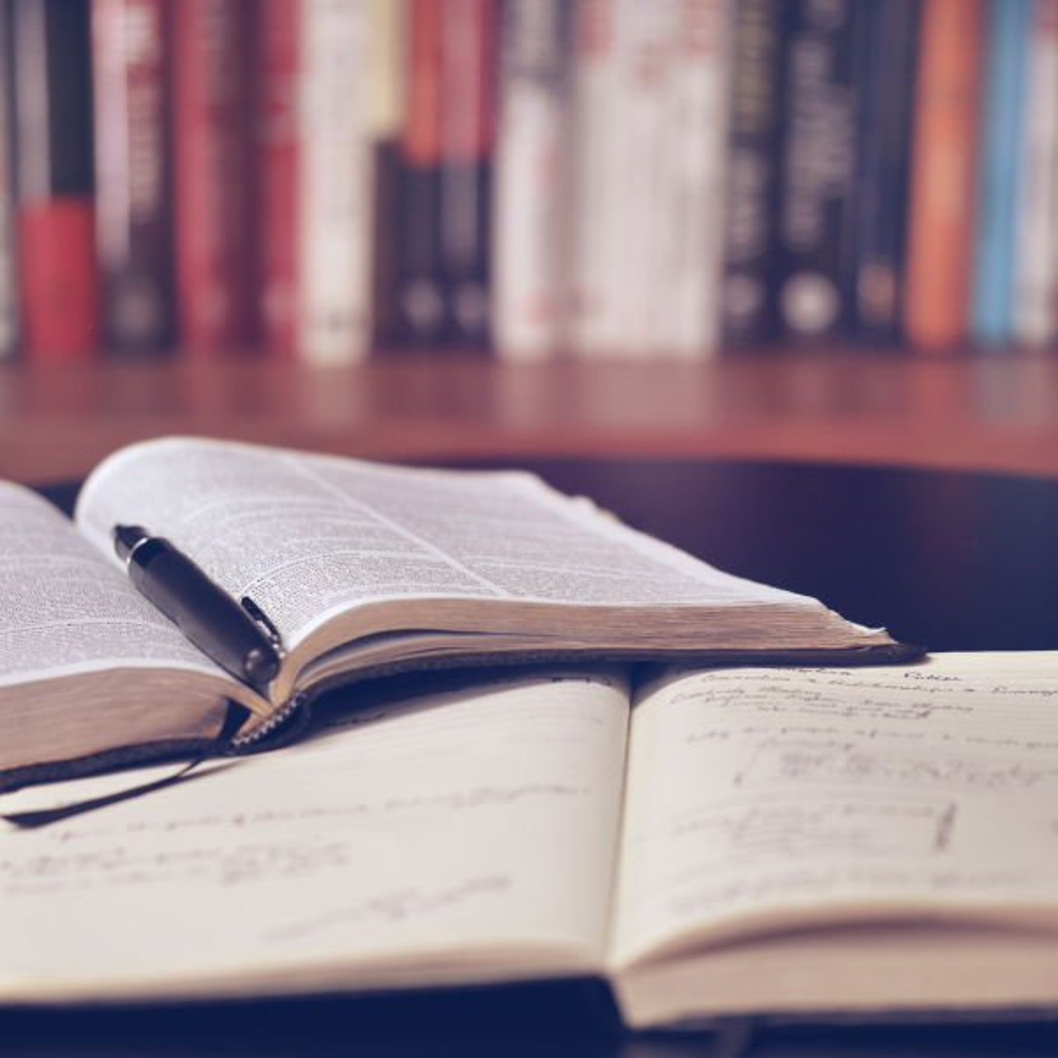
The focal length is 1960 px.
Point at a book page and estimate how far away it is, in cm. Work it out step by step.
Pixel: (390, 535)
Edges: (83, 492), (819, 603)
Size in pixels = √((819 - 83)² + (603 - 492)²) = 744 px
Physical size ≈ 20.0 cm
Distance = focal length · physical size / size in pixels = 1960 · 20.0 / 744 = 52.7 cm
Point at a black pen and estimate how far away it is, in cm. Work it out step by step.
Pixel: (200, 605)
Edges: (115, 528), (275, 676)
Size in pixels = √((275 - 115)² + (676 - 528)²) = 218 px
Physical size ≈ 5.2 cm
Distance = focal length · physical size / size in pixels = 1960 · 5.2 / 218 = 46.8 cm
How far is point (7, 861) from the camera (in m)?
0.40
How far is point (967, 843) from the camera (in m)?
0.38
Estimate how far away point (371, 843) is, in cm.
39.6
